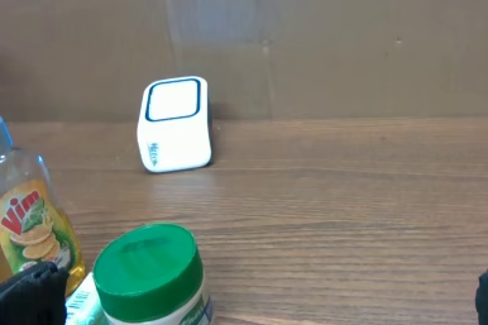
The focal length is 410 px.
Operator: If the bottle were picked up and set down at the jar, which way would it have moved across the image: left or right?
Robot: right
Operator: Horizontally in the photo, is the path from the white scanner to the bottle to the right or to the left?
Robot: left
Operator: quick one: in the image, would the white scanner go down or up to get to the bottle?
Robot: down
Operator: Does the bottle have to move farther from or closer to the camera to get to the white scanner?
Robot: farther
Operator: Which is it for the white scanner to reach the jar: farther from the camera, or closer to it?
Robot: closer
Operator: Please state whether the bottle is down or up from the jar in the image frame.
Robot: up
